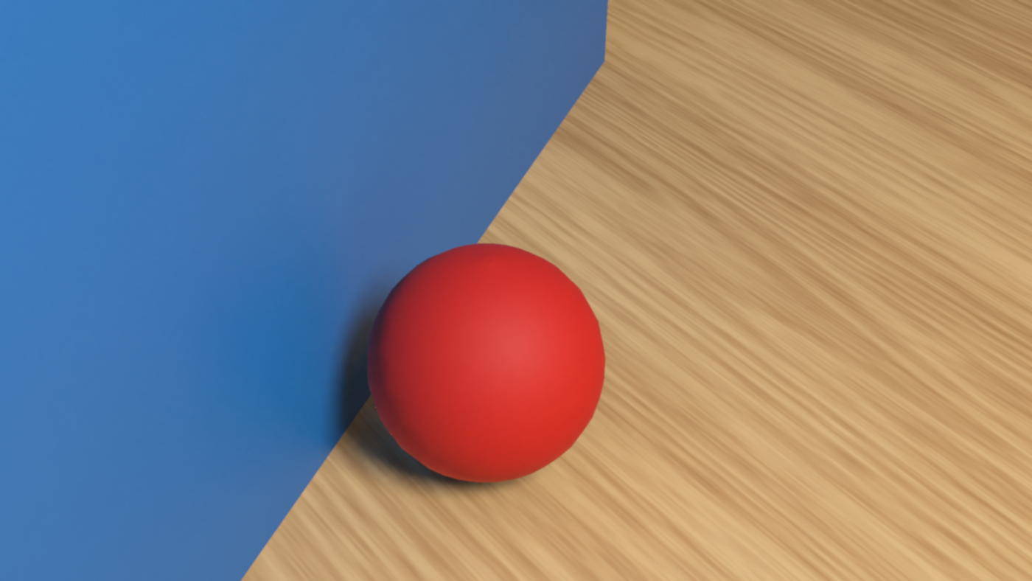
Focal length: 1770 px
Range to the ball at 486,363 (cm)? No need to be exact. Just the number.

34

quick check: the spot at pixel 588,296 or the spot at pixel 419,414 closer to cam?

spot at pixel 419,414

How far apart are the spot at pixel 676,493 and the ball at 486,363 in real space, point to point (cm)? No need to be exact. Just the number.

6

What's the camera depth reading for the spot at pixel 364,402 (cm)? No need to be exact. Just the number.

39

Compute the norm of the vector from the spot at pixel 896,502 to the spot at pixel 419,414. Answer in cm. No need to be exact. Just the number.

10

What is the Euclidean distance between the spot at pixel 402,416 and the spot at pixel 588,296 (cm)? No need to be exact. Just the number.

10

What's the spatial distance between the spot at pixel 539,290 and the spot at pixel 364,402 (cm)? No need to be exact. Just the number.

6

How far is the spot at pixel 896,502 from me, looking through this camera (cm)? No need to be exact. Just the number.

37

